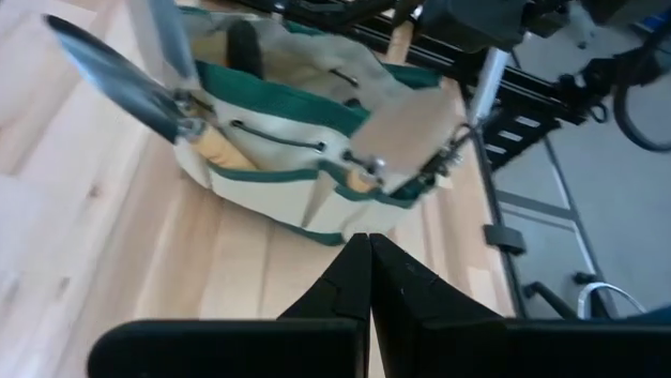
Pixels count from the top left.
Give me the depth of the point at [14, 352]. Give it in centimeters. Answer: 22.5 centimeters
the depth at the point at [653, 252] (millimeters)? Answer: 1978 millimeters
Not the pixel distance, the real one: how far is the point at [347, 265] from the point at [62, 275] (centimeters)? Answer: 27.6 centimeters
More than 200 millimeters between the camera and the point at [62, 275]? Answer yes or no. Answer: yes
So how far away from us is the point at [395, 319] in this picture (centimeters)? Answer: 7.3 centimeters
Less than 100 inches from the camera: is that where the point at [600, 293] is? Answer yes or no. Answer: yes
